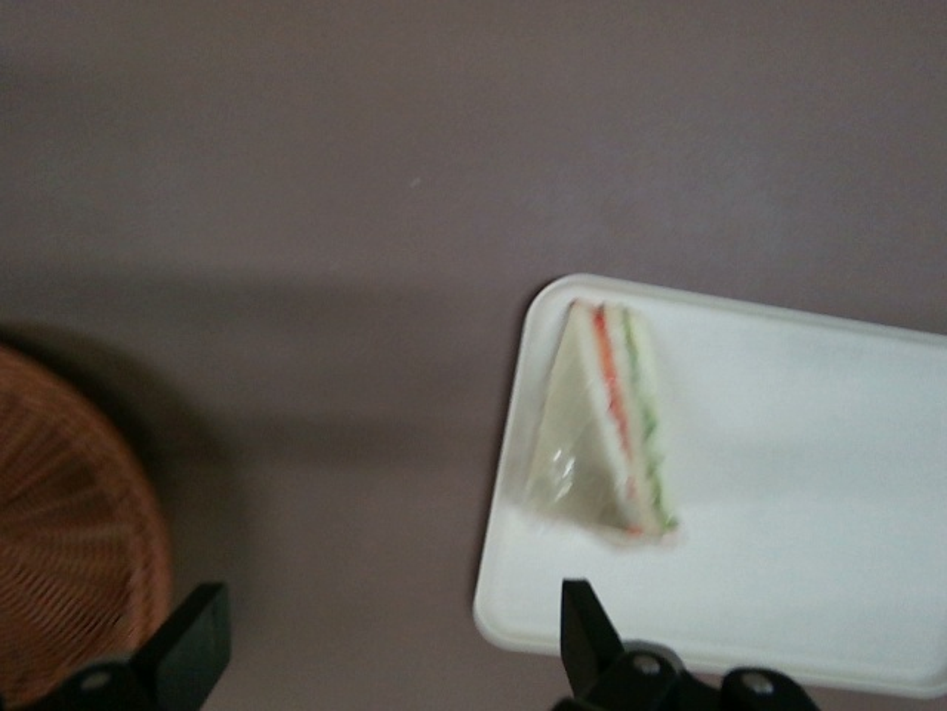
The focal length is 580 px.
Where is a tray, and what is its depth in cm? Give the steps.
Location: (829, 446)
Edge pixels: (707, 672), (750, 304)
Size in the image = √((750 − 707)² + (672 − 304)²) = 371 px
Real size ≈ 27.0 cm
Distance = focal length × real size ÷ size in the image = 580 × 27.0 ÷ 371 = 42.2 cm
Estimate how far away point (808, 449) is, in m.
0.400
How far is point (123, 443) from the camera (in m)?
0.338
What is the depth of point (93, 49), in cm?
34.7
